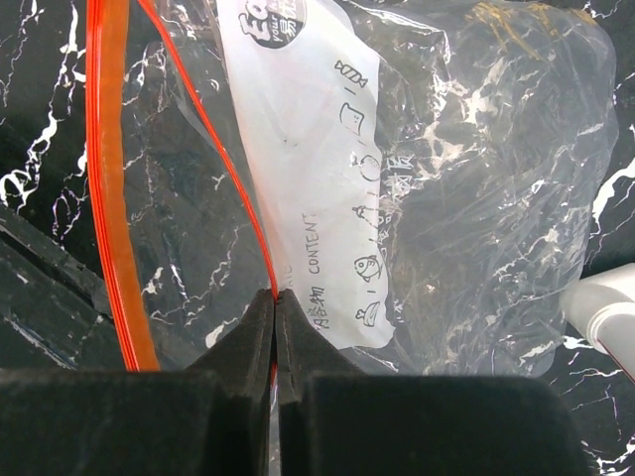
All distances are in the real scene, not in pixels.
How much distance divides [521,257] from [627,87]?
0.11 m

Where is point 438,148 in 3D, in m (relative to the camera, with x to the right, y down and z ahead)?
(0.075, -0.057, 0.279)

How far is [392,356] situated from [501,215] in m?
0.13

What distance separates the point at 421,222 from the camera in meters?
0.29

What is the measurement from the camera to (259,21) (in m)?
0.13

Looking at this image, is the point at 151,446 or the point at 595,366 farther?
the point at 595,366

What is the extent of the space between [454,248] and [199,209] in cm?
18.1

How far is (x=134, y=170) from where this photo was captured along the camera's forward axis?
0.31 m

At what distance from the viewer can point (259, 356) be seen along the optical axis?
0.282 ft

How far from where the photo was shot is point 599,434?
1.085 ft

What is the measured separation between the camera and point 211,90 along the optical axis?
0.28 metres

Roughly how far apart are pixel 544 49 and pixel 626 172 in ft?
0.30

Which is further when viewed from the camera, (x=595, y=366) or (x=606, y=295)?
(x=595, y=366)

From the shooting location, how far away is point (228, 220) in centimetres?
31.0

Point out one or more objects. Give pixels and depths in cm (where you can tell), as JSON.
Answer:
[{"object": "thick orange zipper", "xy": [107, 198]}, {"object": "bag", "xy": [474, 169], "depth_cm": 28.2}]

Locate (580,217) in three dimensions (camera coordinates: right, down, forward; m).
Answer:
(0.166, -0.013, 0.285)

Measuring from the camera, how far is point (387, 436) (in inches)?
1.24
